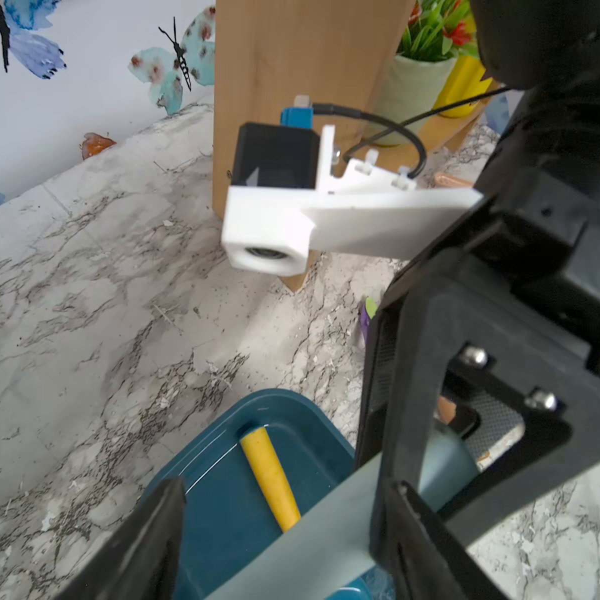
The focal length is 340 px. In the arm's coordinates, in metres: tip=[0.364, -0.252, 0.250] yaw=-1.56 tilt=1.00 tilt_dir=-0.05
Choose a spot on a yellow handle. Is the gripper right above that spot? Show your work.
Yellow handle: pixel (255, 442)
Spot straight below the gripper: (256, 508)
Error right in the picture: about -0.004 m
Error up in the picture: about 0.046 m
Picture right, in the arm's axes = (cos(yaw), sin(yaw)) = (cos(-1.56), sin(-1.56)) = (0.011, -1.000)
Picture up, in the arm's axes = (-sin(yaw), cos(yaw)) = (1.000, 0.011)
Move = error right * picture right + error up * picture up = -0.004 * (0.011, -1.000) + 0.046 * (1.000, 0.011) = (0.046, 0.005) m
Target = tip + move = (0.364, -0.252) + (0.046, 0.005) = (0.410, -0.247) m
Length of the move = sqrt(0.046^2 + 0.005^2) = 0.046 m
Lined up (within 0.02 m)? 0.046 >= 0.02, so no
